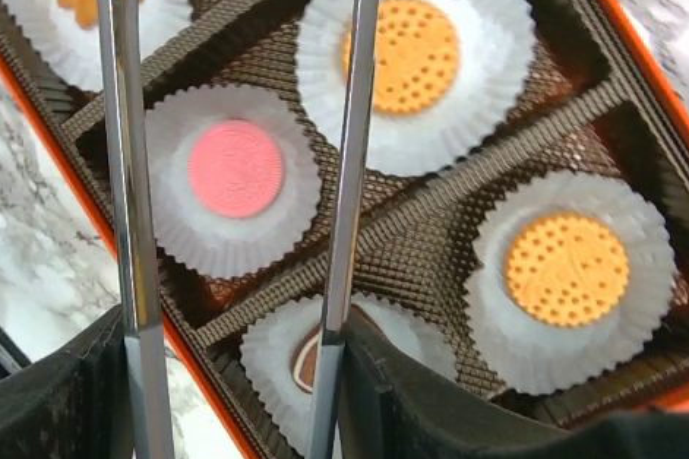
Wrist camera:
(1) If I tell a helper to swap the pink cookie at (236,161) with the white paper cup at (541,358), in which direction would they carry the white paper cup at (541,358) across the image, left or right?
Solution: Left
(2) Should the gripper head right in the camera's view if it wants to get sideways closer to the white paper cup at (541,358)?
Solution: Yes
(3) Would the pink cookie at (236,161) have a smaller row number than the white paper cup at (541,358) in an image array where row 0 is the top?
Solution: Yes
